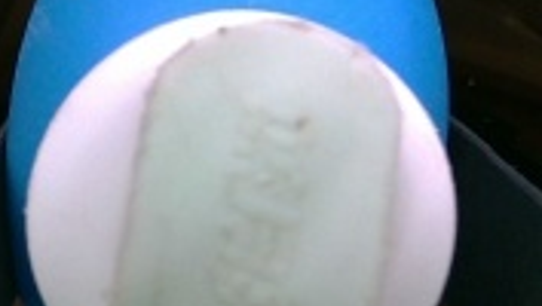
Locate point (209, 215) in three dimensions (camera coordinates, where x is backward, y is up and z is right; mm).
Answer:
(-65, -6, -6)

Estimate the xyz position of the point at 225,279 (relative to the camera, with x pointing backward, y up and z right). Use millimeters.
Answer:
(-67, -13, -5)

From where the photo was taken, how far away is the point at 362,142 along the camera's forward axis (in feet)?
0.215

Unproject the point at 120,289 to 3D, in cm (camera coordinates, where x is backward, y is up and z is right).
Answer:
(-6.6, -1.4, -1.5)

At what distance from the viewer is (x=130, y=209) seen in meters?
0.064

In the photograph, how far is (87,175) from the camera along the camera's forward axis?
0.064 m

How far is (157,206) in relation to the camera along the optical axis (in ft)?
0.211

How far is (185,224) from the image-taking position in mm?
65

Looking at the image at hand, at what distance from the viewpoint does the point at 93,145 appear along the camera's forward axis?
2.49 inches

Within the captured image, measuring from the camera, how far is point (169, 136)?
2.48 inches

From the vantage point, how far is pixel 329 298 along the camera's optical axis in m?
0.068

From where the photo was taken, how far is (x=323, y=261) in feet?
0.221
